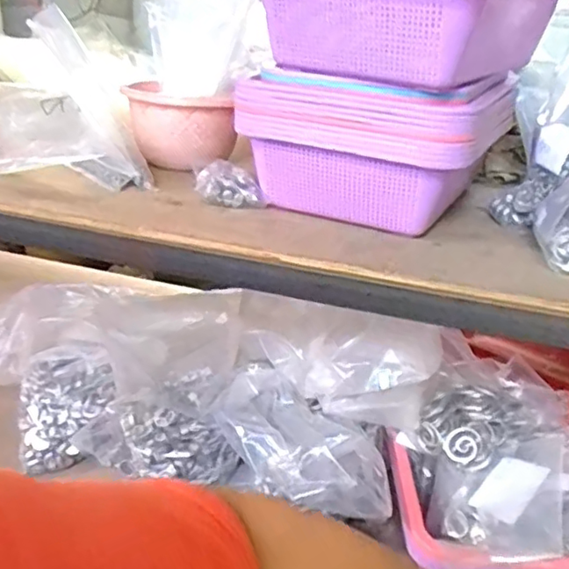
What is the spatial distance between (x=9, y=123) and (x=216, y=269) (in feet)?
1.29

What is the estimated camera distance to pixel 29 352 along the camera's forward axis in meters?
0.89

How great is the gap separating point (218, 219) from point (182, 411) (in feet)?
0.76

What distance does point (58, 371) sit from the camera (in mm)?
828

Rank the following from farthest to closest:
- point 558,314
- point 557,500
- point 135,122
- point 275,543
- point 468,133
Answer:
point 135,122, point 557,500, point 468,133, point 558,314, point 275,543

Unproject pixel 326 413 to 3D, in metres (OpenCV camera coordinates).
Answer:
(0.049, 0.152, 0.720)

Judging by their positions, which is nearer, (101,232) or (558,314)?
(558,314)

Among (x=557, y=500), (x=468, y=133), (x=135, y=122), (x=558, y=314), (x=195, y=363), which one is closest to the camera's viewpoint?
(x=558, y=314)

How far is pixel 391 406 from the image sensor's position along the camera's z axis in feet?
2.22

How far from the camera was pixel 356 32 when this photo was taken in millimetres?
490

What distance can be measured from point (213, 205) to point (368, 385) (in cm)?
26.1

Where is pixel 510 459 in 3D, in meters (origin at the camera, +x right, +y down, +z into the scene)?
(0.233, 0.181, 0.628)

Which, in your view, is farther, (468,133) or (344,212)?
(344,212)

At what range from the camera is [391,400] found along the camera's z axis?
2.211ft

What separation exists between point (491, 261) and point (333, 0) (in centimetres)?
24.9

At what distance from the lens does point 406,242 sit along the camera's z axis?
0.56 meters

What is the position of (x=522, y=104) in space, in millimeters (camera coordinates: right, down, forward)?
(290, -220, 741)

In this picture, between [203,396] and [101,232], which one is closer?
[101,232]

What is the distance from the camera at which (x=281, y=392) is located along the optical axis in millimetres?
726

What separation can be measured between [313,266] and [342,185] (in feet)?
0.34

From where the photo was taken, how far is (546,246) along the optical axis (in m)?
0.51

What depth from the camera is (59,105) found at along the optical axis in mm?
696

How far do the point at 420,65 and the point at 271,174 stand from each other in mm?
177
